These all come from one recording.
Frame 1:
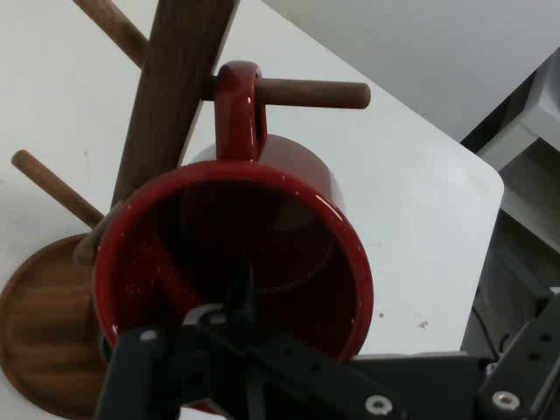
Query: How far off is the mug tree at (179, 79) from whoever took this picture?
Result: It's 6.8 in away.
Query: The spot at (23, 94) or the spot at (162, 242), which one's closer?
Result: It looks like the spot at (162, 242) is nearer.
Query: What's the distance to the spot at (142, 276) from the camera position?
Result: I'd estimate 8.1 in.
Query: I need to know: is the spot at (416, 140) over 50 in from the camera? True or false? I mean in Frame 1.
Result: false
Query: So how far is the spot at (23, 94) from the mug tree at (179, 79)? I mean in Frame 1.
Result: Around 15.5 in.
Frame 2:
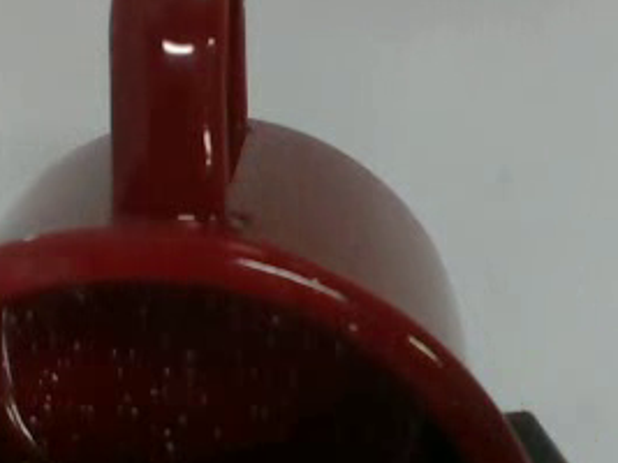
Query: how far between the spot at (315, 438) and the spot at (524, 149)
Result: Close to 5.6 in.
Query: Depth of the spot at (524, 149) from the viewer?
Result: It's 13.6 in away.
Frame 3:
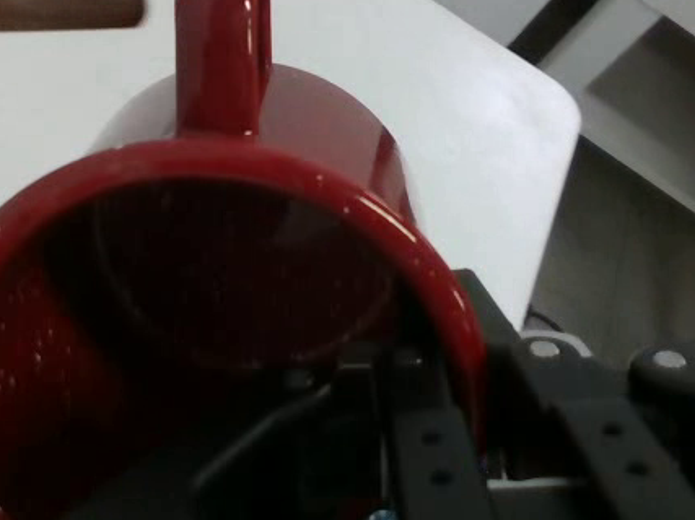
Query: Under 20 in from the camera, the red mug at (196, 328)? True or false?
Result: true
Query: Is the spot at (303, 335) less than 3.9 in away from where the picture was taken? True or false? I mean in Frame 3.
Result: false
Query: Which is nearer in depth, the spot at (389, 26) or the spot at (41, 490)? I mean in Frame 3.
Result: It's the spot at (41, 490).
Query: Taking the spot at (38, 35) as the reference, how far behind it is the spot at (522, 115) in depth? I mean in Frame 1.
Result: Roughly 26.8 in farther from the camera.
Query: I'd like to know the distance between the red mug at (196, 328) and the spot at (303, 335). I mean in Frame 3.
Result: Estimated: 1.0 in.
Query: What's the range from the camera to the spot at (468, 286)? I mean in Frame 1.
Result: Roughly 23.9 in.
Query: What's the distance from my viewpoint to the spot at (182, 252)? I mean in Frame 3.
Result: The depth is 8.8 in.
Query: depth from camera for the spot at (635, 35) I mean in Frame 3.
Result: The depth is 51.3 in.
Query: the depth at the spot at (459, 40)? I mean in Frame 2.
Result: The camera is 13.9 in from the spot at (459, 40).
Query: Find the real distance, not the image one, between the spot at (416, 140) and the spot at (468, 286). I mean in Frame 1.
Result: It's about 8.6 in.
